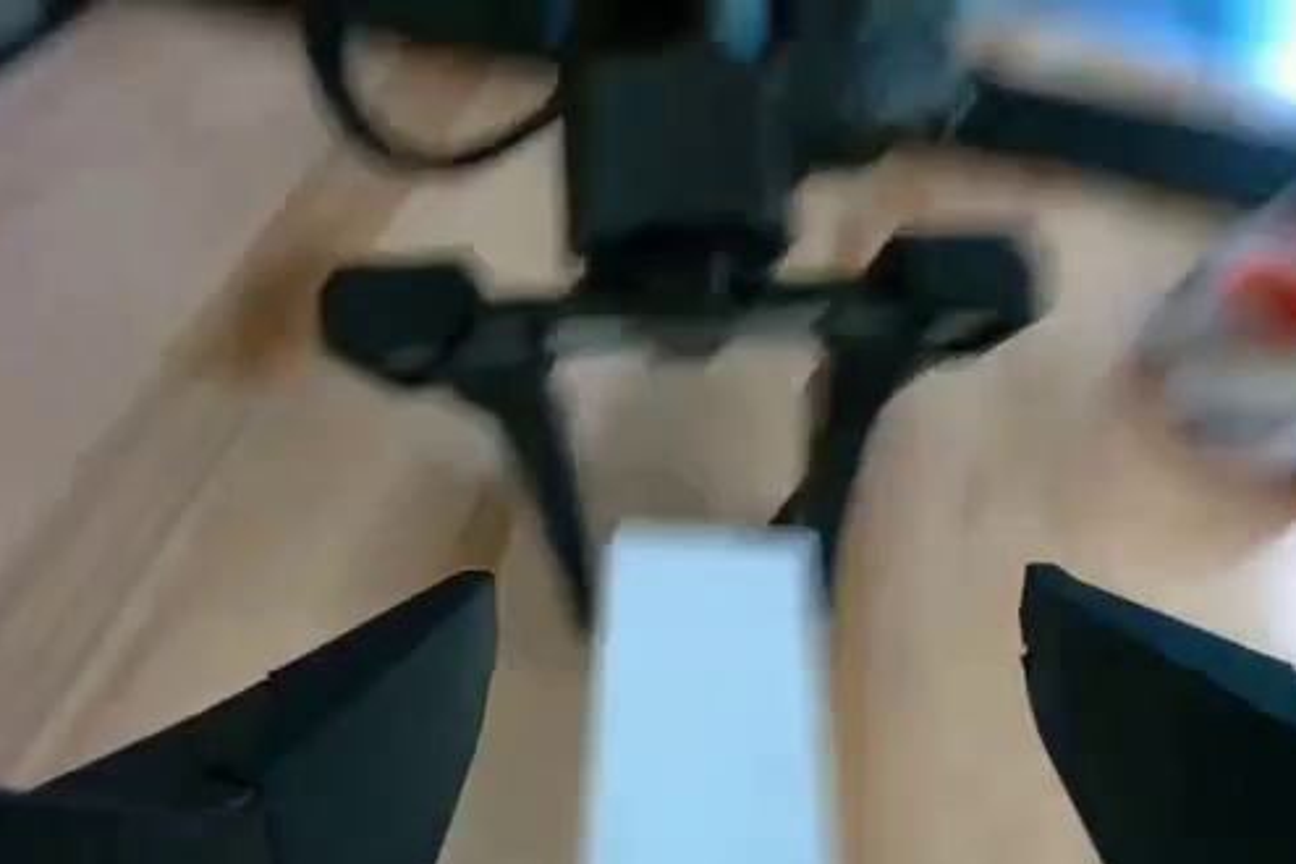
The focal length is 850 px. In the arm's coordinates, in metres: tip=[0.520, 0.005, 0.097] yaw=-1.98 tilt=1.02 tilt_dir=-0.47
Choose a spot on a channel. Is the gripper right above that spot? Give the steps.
Channel: pixel (705, 708)
Where the gripper would land: (716, 809)
Gap right in the image ≈ -0.003 m
Gap up in the image ≈ 0.022 m
Image right, in the arm's axes = (cos(yaw), sin(yaw)) = (cos(-1.98), sin(-1.98)) = (-0.398, -0.917)
Image up, in the arm's axes = (-sin(yaw), cos(yaw)) = (0.917, -0.398)
Move = gap right × image right + gap up × image up = -0.003 × (-0.398, -0.917) + 0.022 × (0.917, -0.398) = (0.021, -0.006) m
Goal = tip + move = (0.520, 0.005) + (0.021, -0.006) = (0.541, -0.001) m
Length of the move = √(0.021² + (-0.006)²) = 0.022 m
Lined up (within 0.02 m)? 0.022 ≥ 0.02, so no
